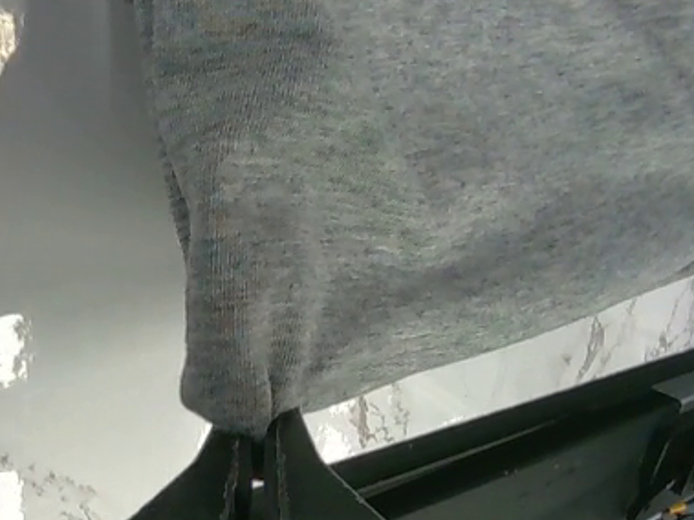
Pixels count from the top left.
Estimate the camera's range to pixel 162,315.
~17.6 centimeters

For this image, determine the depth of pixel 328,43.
~14.6 centimeters

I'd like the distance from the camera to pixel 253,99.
~13.1 centimeters

